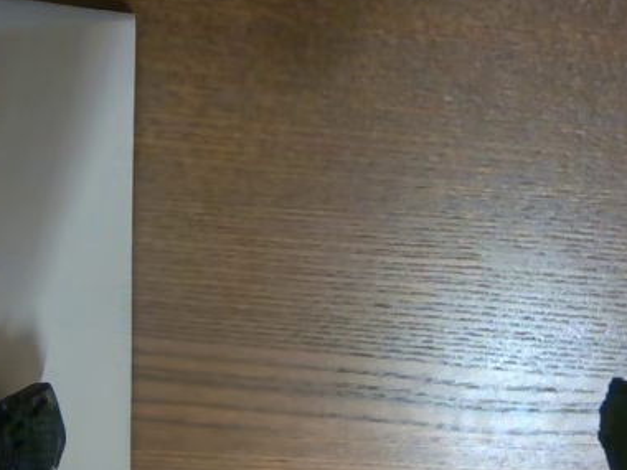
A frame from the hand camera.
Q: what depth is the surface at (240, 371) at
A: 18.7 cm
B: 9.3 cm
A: A
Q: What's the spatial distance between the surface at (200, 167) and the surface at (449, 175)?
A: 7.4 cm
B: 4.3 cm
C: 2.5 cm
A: A
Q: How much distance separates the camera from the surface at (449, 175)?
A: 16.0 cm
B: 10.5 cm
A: A
